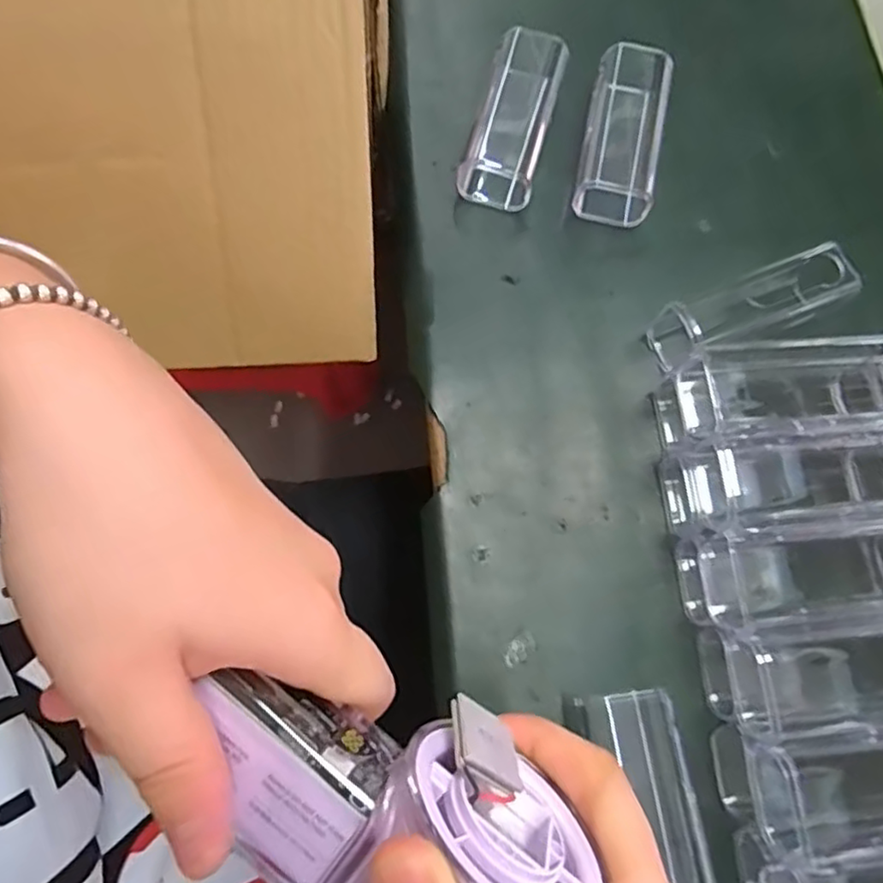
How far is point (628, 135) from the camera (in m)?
0.35
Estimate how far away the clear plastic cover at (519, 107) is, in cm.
37.1
